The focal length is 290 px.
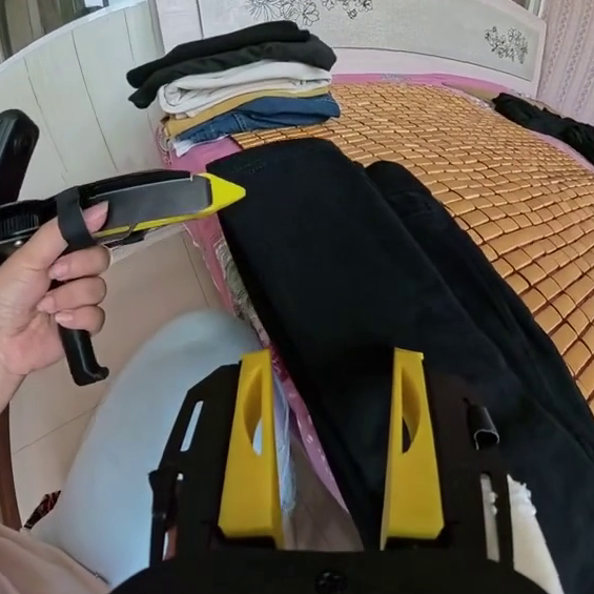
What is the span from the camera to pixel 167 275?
1.110 meters

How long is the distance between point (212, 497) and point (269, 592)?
28 mm

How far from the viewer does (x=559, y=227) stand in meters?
0.331

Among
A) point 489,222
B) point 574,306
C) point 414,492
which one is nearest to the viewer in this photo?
point 414,492

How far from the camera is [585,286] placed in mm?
252

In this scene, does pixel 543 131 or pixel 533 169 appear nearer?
pixel 533 169

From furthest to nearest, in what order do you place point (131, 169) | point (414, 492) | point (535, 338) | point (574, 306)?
1. point (131, 169)
2. point (574, 306)
3. point (535, 338)
4. point (414, 492)

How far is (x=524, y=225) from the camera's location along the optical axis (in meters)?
0.319

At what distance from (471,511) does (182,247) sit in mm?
1285

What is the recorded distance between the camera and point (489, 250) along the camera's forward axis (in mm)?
287

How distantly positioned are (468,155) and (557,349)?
0.419m

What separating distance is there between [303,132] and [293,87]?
86 millimetres

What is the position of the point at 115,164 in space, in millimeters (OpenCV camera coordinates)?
(-675, -508, 949)

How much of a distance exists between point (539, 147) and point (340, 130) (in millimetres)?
547

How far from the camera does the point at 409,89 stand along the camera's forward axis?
2.536 feet

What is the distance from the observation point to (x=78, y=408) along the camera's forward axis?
738mm

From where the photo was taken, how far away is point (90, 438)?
0.225 m

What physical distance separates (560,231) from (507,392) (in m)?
0.344

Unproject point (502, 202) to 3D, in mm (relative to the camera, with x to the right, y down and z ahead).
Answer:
(285, -148, 350)

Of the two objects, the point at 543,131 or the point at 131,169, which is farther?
the point at 131,169

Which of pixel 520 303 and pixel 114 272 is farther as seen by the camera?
pixel 114 272

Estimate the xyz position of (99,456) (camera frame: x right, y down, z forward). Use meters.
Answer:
(-0.186, 0.133, 0.210)

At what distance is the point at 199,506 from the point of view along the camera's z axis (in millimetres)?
56
